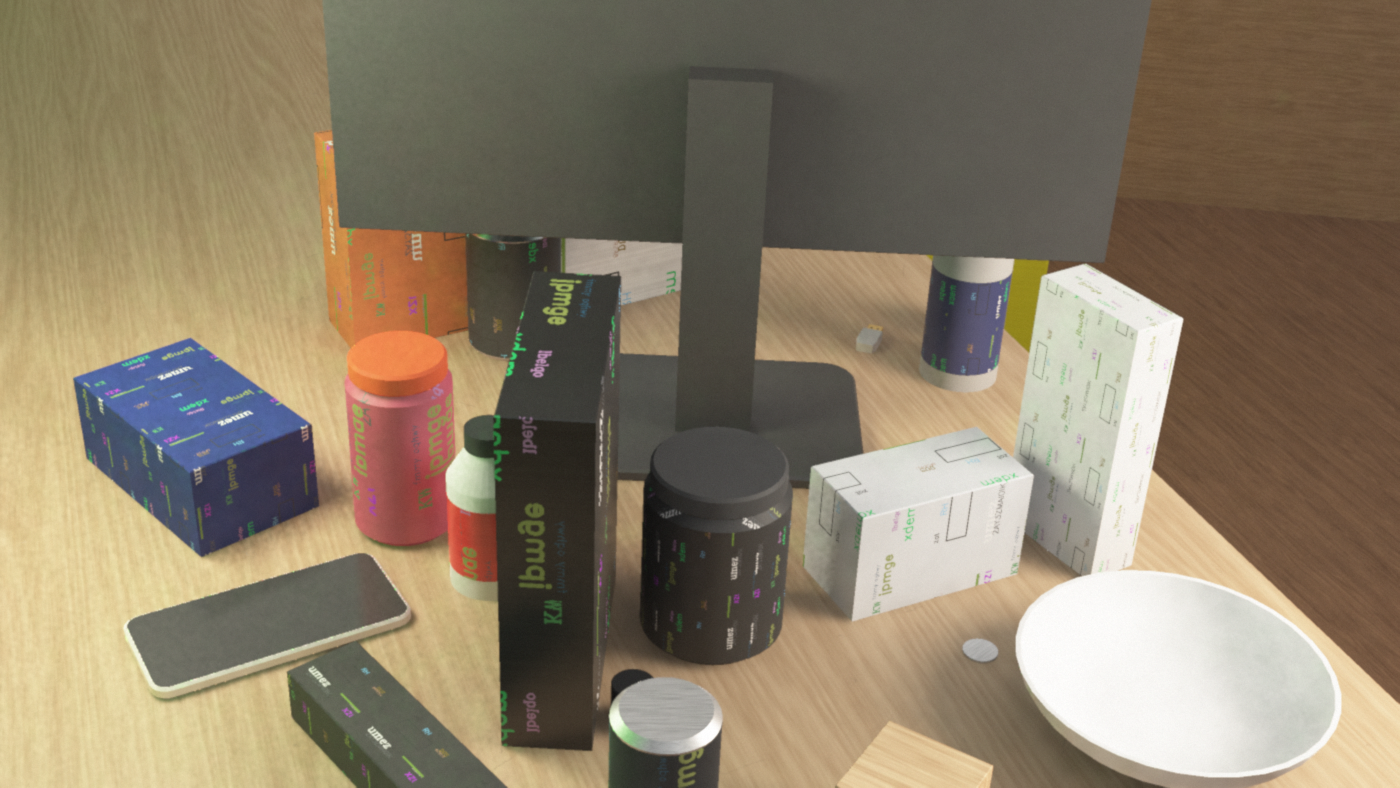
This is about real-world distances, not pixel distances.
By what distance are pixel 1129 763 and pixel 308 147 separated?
1095 mm

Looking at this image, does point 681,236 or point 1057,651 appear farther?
point 681,236

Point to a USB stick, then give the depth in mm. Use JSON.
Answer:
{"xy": [869, 339], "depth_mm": 1376}

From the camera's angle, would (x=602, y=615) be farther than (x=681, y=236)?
No

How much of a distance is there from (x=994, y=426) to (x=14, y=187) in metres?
0.939

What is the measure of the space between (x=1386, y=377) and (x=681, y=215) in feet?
7.226

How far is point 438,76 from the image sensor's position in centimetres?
113.4

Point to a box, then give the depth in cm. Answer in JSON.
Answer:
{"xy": [197, 444], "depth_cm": 109.5}

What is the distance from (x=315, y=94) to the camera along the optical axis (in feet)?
5.973

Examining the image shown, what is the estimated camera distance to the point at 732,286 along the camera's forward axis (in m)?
1.180

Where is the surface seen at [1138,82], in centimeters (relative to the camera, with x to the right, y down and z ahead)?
(91.0, -64.7, 352.1)

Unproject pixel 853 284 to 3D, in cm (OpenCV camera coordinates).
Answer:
(13.4, -9.6, 148.2)

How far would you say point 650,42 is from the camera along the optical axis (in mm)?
1119

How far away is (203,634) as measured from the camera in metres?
1.022

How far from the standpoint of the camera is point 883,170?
116.2 cm

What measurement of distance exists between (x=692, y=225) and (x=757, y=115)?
9.1 cm

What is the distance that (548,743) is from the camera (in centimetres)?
95.8

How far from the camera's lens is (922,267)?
1516 mm

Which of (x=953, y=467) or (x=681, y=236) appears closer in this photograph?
(x=953, y=467)
